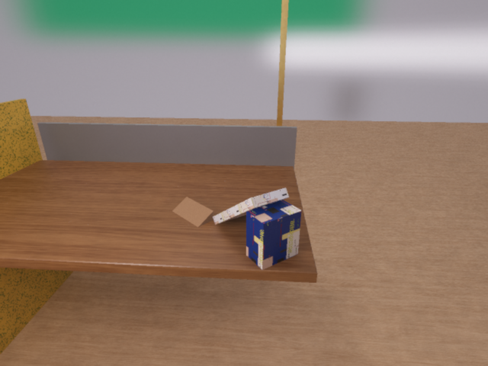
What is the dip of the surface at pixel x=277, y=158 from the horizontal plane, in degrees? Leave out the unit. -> 90
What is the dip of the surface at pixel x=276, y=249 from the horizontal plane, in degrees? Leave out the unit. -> 90
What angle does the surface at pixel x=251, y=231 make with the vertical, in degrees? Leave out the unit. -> 0
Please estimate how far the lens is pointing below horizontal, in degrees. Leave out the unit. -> 23
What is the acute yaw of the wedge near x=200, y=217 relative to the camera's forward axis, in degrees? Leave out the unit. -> 45
